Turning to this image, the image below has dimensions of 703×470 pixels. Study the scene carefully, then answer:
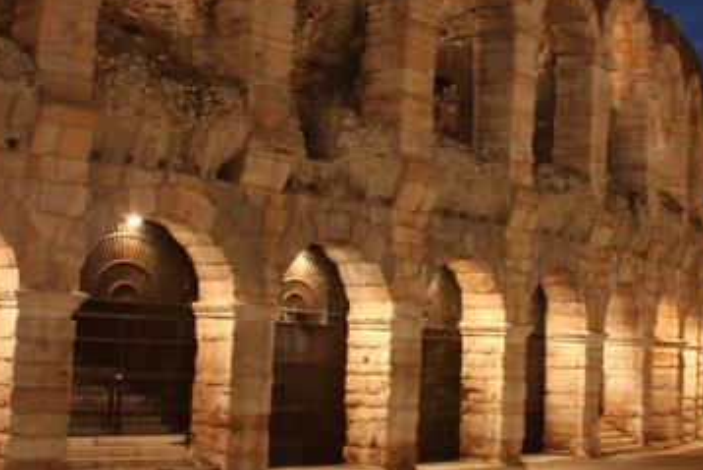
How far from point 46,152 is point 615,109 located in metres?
15.0

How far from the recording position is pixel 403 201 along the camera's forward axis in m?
20.1

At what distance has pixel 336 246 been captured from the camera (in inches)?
786

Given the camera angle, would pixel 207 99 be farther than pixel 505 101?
No

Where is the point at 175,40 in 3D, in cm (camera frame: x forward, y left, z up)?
(1925, 254, 283)

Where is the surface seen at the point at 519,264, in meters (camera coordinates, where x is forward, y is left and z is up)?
(22.44, -2.90, -0.51)

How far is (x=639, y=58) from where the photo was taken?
88.9ft

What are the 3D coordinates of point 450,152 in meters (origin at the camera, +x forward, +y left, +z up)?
(21.04, -1.60, 1.33)

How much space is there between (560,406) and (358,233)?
23.4 feet

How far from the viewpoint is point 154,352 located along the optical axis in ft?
63.6

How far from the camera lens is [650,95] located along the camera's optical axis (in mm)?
27199

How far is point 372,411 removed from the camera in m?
20.3

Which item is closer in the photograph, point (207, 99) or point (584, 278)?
point (207, 99)

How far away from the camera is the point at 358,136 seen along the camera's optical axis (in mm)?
19429

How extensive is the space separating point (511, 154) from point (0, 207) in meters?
9.47

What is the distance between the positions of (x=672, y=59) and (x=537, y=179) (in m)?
7.61

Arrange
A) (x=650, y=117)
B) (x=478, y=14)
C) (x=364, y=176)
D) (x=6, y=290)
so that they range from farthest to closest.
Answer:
1. (x=650, y=117)
2. (x=478, y=14)
3. (x=364, y=176)
4. (x=6, y=290)

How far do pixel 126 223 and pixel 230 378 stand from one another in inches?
102

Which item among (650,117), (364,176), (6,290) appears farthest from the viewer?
(650,117)

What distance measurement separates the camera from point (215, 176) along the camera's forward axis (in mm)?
17931

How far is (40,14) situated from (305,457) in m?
8.16

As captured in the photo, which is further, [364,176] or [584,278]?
[584,278]

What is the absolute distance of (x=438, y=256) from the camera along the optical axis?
20.9m
